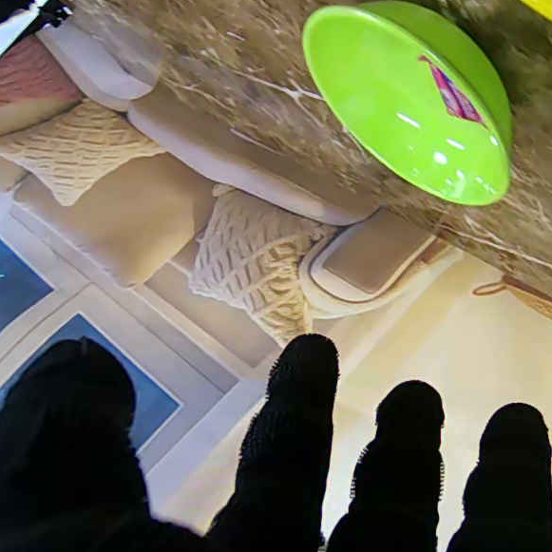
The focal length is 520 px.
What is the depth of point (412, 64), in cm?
29.3
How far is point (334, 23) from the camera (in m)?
0.27
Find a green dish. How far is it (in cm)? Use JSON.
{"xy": [407, 80], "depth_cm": 30.9}
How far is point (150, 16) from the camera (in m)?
0.56
